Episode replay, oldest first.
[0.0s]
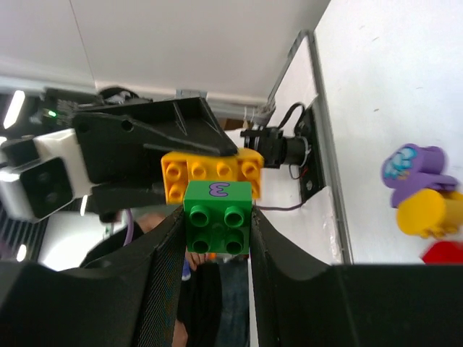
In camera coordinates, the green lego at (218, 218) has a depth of 13 cm.
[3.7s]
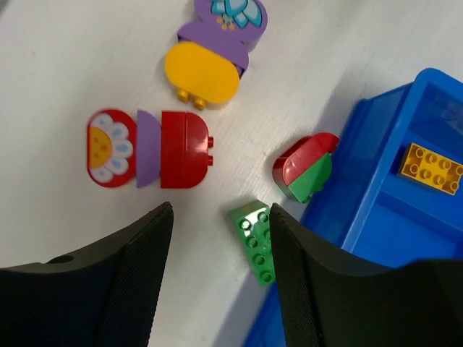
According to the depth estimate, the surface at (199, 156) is 23 cm from the camera.
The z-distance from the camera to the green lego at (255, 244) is 24 cm.
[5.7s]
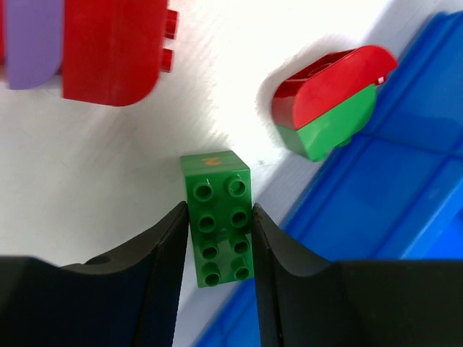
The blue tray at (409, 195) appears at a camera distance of 12 cm.
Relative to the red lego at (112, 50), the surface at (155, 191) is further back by 5 cm.
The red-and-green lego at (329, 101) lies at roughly 14 cm from the camera.
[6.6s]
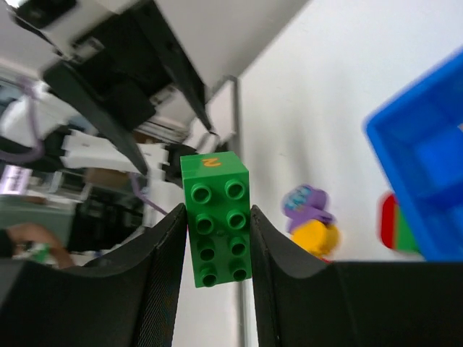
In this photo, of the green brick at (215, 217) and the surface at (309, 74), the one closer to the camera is the green brick at (215, 217).
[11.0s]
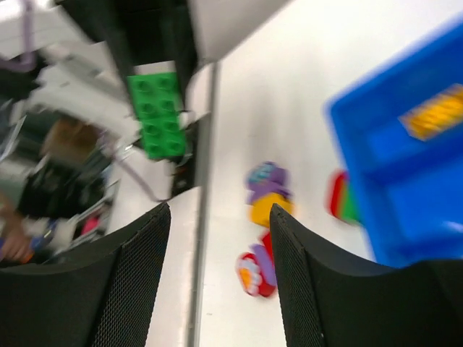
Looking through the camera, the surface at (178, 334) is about 50 cm away.
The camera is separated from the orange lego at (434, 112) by 30 cm.
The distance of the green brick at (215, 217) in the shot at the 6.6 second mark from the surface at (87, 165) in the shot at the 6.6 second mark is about 51 cm.
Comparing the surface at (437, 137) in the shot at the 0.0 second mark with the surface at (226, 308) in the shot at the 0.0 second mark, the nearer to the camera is the surface at (437, 137) in the shot at the 0.0 second mark.
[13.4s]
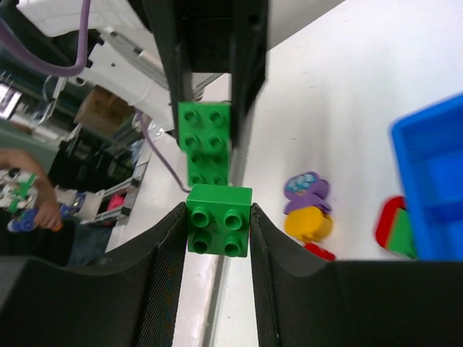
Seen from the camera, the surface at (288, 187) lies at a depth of 44 cm.
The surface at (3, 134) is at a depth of 209 cm.
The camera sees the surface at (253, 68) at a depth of 20 cm.
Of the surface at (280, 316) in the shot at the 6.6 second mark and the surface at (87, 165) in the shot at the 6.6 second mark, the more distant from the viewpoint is the surface at (87, 165) in the shot at the 6.6 second mark.
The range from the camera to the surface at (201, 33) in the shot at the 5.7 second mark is 15 cm.
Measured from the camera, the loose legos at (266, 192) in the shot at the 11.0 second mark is 43 cm away.
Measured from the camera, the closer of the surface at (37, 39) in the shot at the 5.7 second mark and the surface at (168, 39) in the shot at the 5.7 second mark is the surface at (37, 39) in the shot at the 5.7 second mark.
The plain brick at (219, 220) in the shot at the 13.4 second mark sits 14 cm from the camera.
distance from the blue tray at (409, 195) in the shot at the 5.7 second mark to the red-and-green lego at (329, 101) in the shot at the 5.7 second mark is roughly 6 cm
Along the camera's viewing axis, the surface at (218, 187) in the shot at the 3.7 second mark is 27 cm out.
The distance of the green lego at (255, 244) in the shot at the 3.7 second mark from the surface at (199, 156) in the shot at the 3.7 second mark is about 9 cm.
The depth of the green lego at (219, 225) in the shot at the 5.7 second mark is 14 cm.
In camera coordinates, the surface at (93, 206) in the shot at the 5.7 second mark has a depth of 16 cm.
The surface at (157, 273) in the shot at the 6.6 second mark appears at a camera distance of 8 cm.
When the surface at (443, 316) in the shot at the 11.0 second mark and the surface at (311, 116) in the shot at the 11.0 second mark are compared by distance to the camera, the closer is the surface at (443, 316) in the shot at the 11.0 second mark.
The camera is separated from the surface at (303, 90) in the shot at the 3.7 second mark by 28 cm.
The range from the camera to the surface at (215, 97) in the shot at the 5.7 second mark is 16 cm.
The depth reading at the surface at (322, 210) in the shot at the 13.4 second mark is 40 cm.
